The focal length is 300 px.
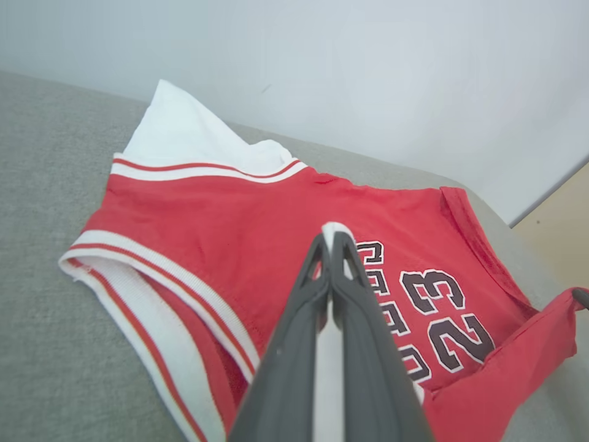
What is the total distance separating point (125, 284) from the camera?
0.170m

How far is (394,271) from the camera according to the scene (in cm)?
28.7

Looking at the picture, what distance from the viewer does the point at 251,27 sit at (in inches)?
17.46

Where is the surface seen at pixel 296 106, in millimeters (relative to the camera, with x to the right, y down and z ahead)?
(4, -206, 546)

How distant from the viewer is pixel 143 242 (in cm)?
19.7

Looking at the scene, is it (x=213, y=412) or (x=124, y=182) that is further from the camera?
(x=124, y=182)

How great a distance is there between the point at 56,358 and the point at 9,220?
85 millimetres

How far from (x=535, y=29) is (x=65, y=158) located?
822 mm

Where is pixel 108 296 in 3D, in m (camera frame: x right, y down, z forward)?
(-0.097, 0.040, 0.162)

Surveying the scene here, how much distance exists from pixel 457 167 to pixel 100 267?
0.867 m

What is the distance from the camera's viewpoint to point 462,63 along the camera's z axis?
22.86 inches

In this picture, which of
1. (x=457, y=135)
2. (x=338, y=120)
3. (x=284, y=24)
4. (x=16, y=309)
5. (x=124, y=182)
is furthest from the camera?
(x=457, y=135)

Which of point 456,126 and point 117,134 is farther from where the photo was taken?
point 456,126

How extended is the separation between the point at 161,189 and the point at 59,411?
154mm

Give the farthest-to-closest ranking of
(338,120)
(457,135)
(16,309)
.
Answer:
(457,135)
(338,120)
(16,309)

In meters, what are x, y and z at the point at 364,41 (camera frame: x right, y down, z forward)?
(0.118, -0.304, 0.501)

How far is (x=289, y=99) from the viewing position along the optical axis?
0.534 metres

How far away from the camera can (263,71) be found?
49.0 centimetres

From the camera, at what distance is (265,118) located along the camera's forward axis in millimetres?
546

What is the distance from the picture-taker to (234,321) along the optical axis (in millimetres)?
183

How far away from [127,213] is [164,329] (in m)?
0.090

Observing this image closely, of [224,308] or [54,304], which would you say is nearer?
[54,304]

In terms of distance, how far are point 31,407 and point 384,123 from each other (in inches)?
25.81
